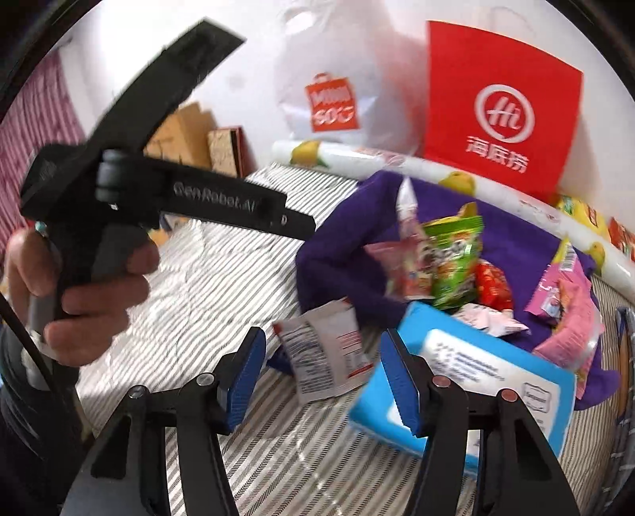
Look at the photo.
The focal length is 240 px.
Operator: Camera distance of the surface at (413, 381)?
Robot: 0.072 m
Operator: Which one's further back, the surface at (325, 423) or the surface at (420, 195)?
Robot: the surface at (420, 195)
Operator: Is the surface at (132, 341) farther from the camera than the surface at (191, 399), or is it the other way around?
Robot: the surface at (132, 341)
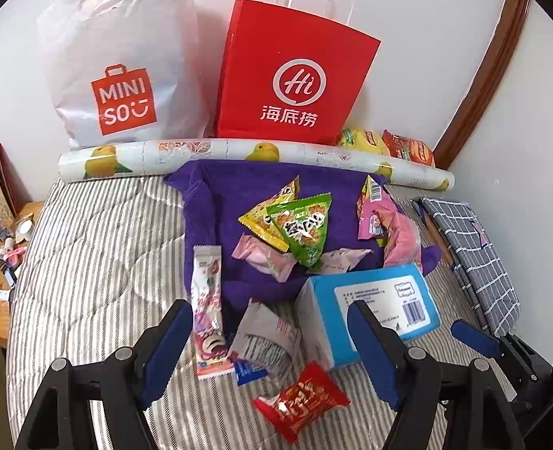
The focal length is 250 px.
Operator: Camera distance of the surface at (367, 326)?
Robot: 0.090 m
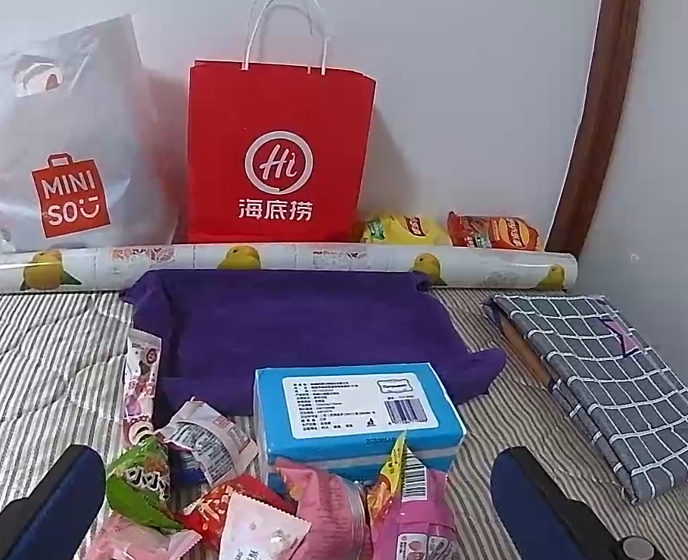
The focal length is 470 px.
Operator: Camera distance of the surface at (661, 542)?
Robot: 0.316 m
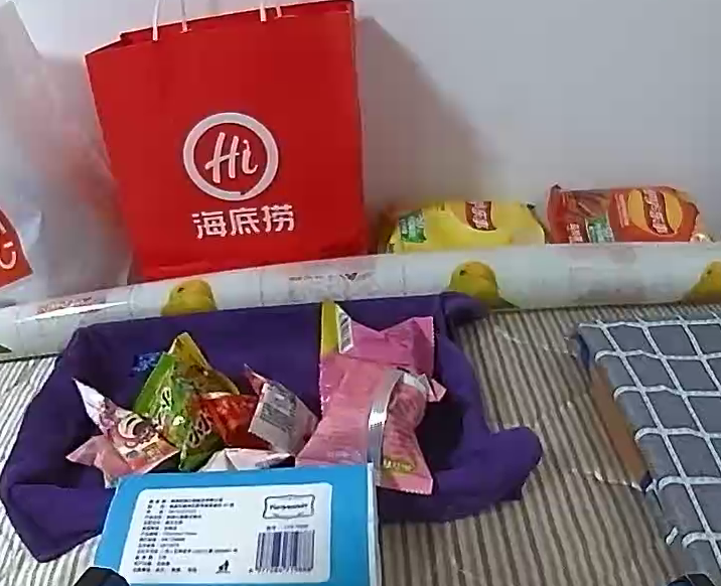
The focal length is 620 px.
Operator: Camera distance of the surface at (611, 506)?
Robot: 0.368 m
